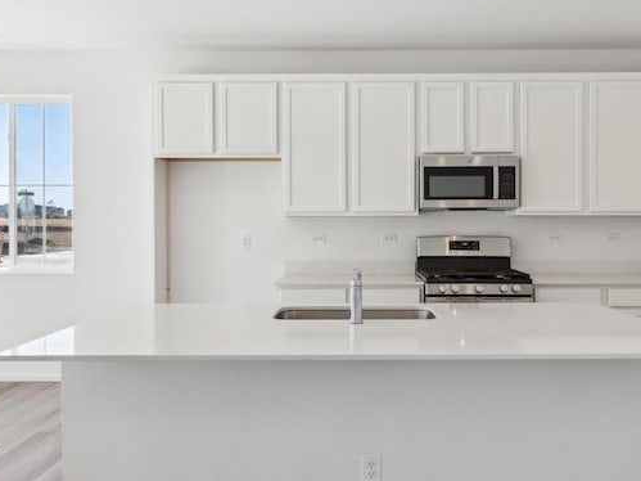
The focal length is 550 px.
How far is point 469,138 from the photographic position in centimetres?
392

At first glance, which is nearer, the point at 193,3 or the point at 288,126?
the point at 193,3

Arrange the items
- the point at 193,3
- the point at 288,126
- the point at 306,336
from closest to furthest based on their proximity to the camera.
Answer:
the point at 306,336 < the point at 193,3 < the point at 288,126

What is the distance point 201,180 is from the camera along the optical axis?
4.44 meters

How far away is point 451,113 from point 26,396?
3625mm

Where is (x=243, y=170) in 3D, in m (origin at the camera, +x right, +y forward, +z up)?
(-0.61, 4.42, 0.55)

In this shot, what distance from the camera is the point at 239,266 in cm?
446

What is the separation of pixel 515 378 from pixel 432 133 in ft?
7.47

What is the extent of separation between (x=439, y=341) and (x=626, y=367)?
0.76 m

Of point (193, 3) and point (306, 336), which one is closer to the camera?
point (306, 336)

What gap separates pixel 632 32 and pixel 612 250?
1.61 m

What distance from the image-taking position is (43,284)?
4503 millimetres

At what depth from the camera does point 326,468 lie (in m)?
2.11

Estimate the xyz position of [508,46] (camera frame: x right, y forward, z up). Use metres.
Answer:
(1.44, 4.14, 1.48)

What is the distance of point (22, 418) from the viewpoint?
3605 mm

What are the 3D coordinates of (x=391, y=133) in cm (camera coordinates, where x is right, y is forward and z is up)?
(51, 396, 77)

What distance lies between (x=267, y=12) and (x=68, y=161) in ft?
6.95

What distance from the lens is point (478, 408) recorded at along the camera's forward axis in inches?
81.5

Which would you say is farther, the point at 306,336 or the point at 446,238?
the point at 446,238

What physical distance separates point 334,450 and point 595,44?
142 inches

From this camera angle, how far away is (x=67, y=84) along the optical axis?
4413 mm

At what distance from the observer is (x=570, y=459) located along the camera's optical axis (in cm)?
204

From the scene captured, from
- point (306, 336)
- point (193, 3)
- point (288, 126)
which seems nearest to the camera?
point (306, 336)
